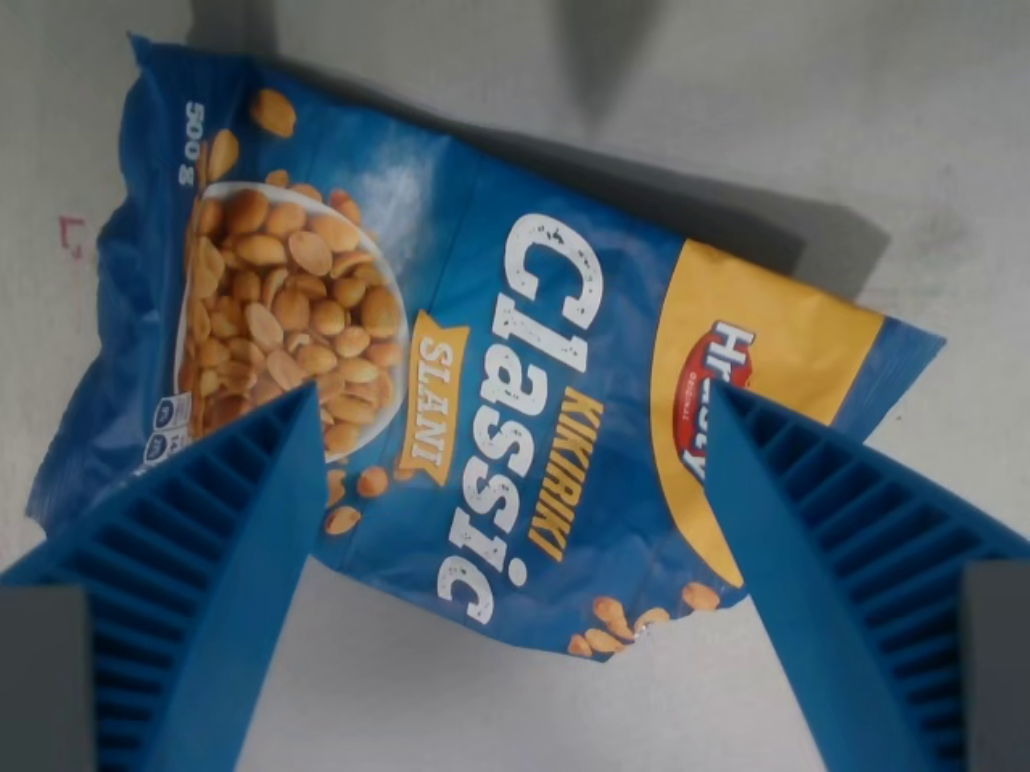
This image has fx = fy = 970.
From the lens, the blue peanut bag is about 276 millimetres away.
